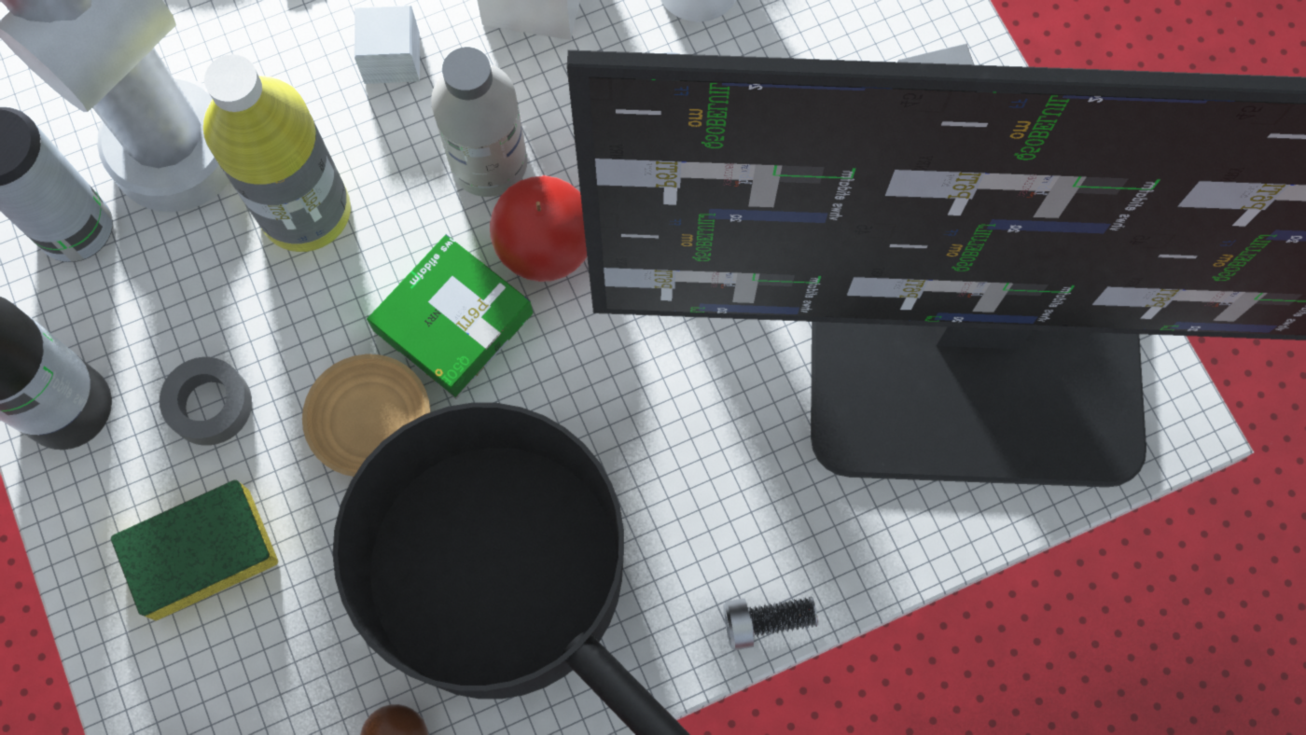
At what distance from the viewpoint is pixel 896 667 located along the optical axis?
1698 mm

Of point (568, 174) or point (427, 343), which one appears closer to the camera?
point (427, 343)

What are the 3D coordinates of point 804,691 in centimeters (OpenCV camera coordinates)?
(17.6, 37.6, 169.0)

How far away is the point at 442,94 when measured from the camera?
3.012 feet

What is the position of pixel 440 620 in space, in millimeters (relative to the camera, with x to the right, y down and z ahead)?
(-135, 161, 925)

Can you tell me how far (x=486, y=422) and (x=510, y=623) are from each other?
0.432ft

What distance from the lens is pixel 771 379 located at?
0.978 meters

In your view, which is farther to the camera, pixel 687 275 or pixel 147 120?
pixel 147 120

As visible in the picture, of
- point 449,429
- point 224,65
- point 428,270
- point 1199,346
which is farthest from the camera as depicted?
point 1199,346

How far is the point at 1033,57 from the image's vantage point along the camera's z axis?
193.4 cm

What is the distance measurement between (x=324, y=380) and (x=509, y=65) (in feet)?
0.875

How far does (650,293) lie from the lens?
869mm

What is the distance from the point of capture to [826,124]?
65.0 centimetres

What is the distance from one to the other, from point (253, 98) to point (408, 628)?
13.38 inches

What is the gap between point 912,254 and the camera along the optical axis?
793 mm

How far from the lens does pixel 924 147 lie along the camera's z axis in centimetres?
66.8

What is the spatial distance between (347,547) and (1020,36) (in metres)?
1.380
